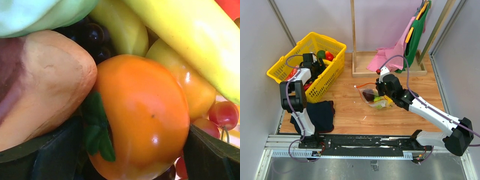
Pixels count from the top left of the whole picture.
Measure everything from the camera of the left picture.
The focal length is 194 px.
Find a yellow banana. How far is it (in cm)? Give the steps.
Location: (193, 32)
Opposite edges: (175, 50), (218, 4)
Span in pixels = sqrt((218 - 175)^2 + (50 - 4)^2) = 63 px
Actual span: about 3.4 cm
Distance = focal length * actual span / span in pixels = 194 * 3.4 / 63 = 10.5 cm
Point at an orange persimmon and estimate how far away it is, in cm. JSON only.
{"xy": [141, 116], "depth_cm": 10.0}
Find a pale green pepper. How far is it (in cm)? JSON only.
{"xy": [30, 3], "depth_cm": 7.5}
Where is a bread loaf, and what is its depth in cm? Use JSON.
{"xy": [30, 87], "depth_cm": 9.1}
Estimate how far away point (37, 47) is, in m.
0.090
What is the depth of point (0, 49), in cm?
9.4
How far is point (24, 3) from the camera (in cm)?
7.5
